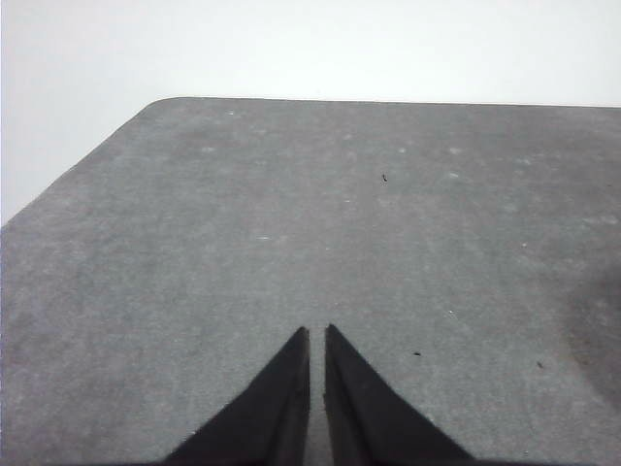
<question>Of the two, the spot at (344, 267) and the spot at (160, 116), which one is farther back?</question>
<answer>The spot at (160, 116)</answer>
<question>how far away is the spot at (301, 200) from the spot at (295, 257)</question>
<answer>9.7 cm</answer>
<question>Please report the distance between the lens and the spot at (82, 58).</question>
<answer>67.8 cm</answer>
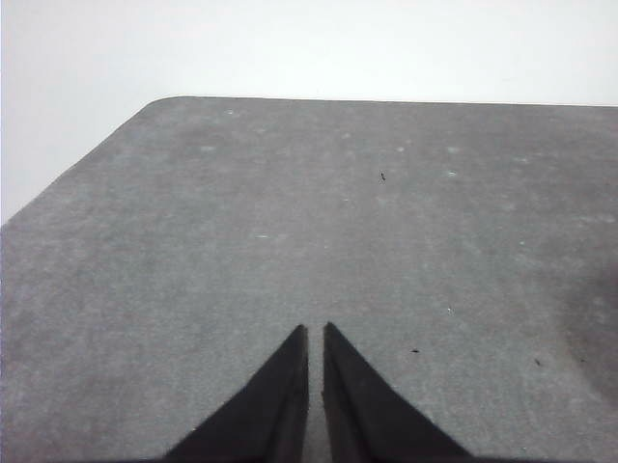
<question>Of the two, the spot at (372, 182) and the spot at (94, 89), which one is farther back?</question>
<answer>The spot at (94, 89)</answer>
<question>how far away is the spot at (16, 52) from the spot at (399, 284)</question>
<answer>70.0 cm</answer>
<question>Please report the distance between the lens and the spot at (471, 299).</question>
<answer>31.4 cm</answer>
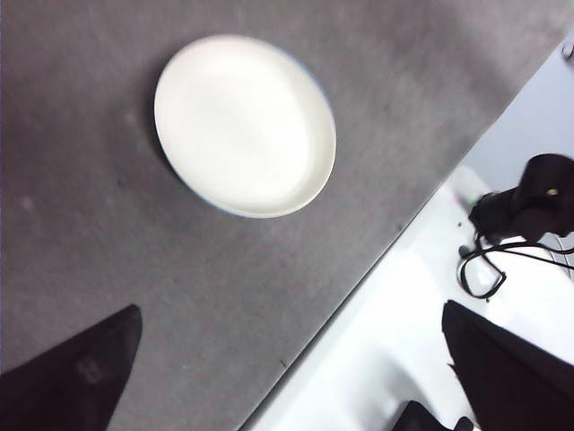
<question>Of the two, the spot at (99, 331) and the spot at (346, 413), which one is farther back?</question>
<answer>The spot at (346, 413)</answer>
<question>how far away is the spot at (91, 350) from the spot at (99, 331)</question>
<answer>0.8 cm</answer>
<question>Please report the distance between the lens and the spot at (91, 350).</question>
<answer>9.6 cm</answer>
